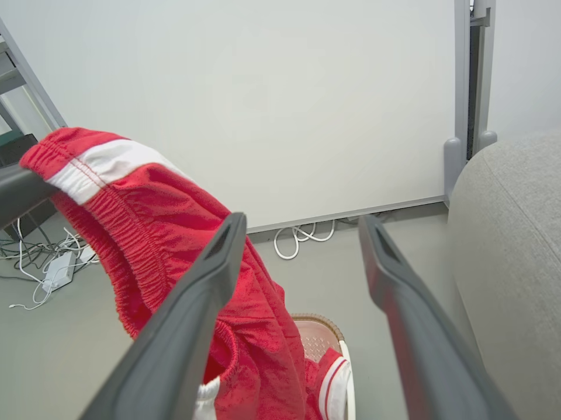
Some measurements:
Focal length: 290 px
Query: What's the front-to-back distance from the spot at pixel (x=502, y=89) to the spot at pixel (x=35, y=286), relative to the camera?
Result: ~0.593 m
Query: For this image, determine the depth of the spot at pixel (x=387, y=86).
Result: ~0.609 m
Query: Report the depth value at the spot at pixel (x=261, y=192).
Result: ~0.815 m
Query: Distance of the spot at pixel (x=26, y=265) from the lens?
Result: ~1.325 m
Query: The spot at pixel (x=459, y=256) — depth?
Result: ~0.428 m
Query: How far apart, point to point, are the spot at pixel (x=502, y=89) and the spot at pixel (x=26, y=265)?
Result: ~1.857 m
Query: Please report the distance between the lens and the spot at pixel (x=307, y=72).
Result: ~0.620 m
